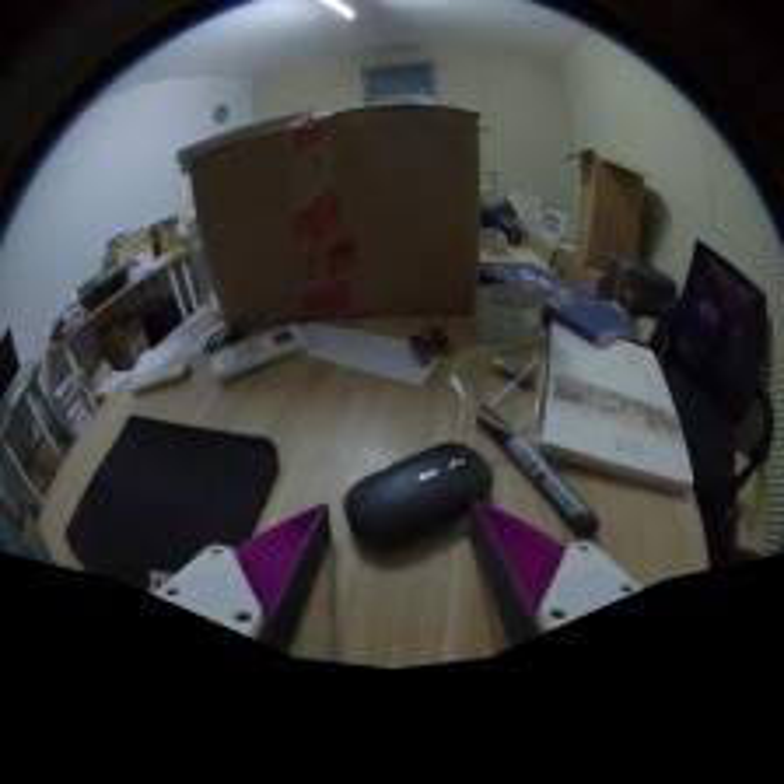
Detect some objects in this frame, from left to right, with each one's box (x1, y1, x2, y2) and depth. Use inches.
- white paper sheet: [133, 326, 220, 378], 17.3 in
- cardboard box: [186, 105, 480, 329], 13.4 in
- white power strip: [210, 326, 308, 382], 13.6 in
- white paper sheet: [304, 322, 438, 385], 14.6 in
- black computer mouse: [343, 441, 494, 546], 6.9 in
- black marker pen: [476, 406, 598, 539], 7.0 in
- blue book: [480, 262, 640, 346], 14.3 in
- white book: [539, 322, 693, 490], 9.5 in
- cardboard box: [553, 242, 602, 294], 73.8 in

